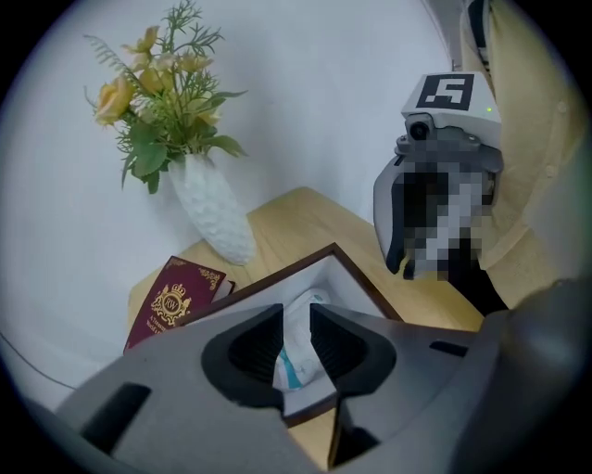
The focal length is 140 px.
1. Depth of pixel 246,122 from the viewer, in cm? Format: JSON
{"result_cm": 23.2}
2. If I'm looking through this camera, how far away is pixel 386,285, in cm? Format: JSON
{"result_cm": 20.4}
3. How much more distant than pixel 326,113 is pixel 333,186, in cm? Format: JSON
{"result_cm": 20.6}
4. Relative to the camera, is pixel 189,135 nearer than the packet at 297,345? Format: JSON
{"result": true}
